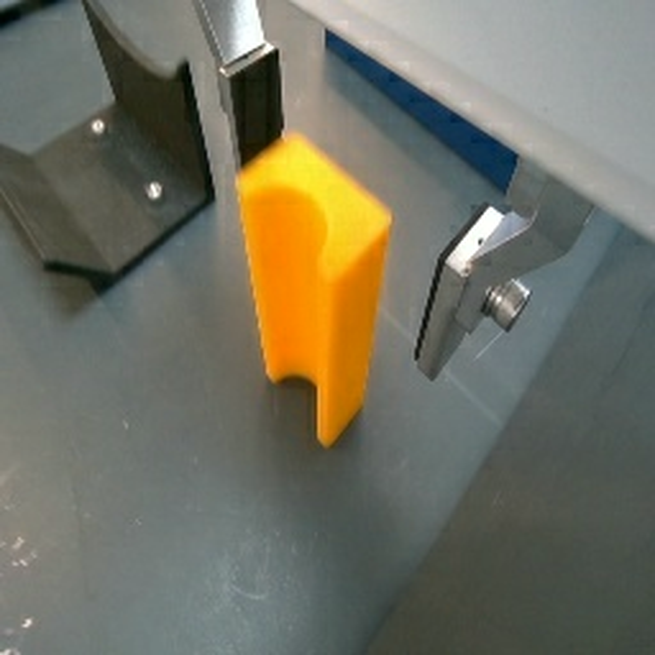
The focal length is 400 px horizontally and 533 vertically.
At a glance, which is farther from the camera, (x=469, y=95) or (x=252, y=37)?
(x=252, y=37)

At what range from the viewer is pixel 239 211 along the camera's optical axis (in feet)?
0.887

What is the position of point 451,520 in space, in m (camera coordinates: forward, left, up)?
(0.176, -0.058, -0.064)

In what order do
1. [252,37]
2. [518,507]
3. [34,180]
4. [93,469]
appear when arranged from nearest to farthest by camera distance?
[252,37] → [518,507] → [93,469] → [34,180]

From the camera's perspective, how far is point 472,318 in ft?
0.369

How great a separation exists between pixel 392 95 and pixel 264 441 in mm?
237

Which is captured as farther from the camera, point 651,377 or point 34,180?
point 34,180

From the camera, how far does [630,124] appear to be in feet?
0.194

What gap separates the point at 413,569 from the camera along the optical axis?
6.94 inches

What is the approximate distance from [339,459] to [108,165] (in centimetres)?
22.4

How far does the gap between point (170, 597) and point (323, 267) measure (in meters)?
0.131

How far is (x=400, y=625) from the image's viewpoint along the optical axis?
0.510 ft

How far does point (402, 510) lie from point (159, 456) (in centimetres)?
12.0

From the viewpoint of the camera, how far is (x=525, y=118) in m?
0.069

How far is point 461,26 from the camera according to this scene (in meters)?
0.071

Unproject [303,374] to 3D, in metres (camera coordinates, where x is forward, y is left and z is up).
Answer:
(0.215, 0.009, -0.019)

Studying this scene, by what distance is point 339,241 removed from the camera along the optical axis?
4.85 inches

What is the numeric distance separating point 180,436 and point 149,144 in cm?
17.4

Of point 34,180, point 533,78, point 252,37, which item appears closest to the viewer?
point 533,78

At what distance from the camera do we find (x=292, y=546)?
0.180 m

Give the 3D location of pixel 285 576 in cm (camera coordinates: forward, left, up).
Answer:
(17.5, 1.5, -8.2)

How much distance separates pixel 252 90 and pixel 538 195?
99 millimetres

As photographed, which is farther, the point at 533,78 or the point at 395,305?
the point at 395,305
